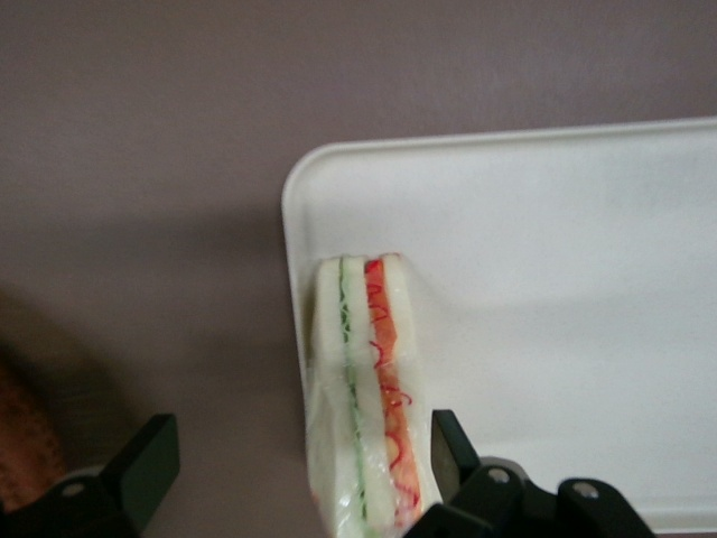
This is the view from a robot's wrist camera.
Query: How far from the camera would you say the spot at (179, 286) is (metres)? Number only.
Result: 0.275
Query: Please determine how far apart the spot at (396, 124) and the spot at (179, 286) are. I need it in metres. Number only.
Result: 0.166
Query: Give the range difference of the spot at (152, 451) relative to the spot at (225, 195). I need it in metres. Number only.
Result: -0.136
